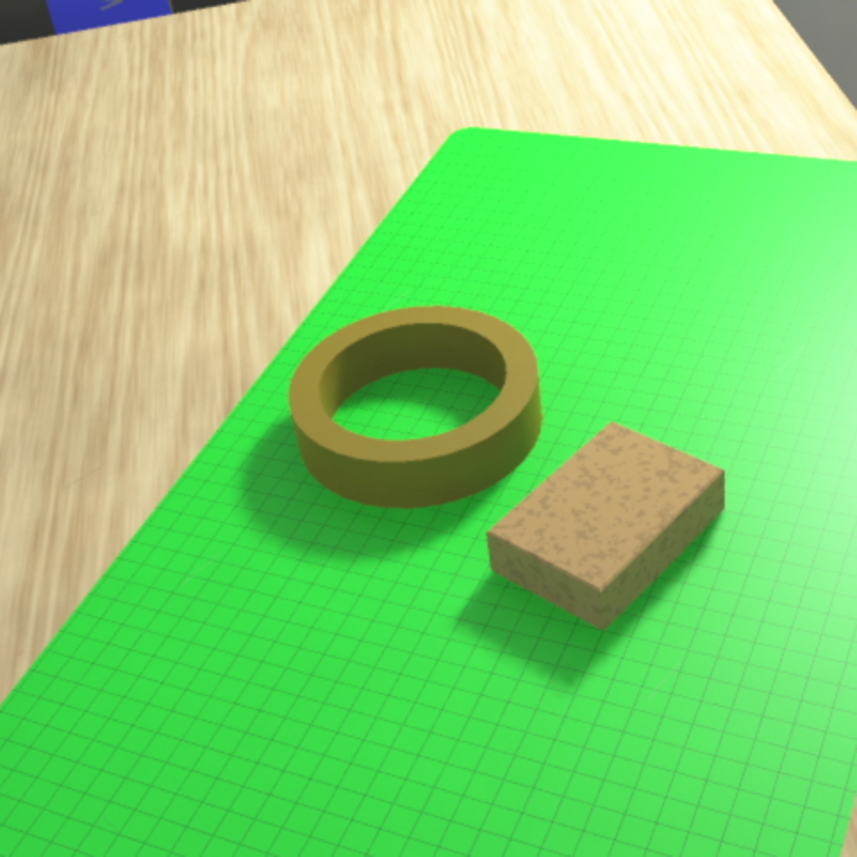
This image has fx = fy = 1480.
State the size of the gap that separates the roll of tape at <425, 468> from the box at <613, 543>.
3 centimeters
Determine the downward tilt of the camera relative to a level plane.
39 deg
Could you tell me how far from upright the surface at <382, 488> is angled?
0 deg
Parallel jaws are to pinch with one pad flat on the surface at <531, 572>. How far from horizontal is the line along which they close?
0 deg
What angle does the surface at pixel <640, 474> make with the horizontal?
0 deg
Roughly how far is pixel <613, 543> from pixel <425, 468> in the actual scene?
8 centimeters
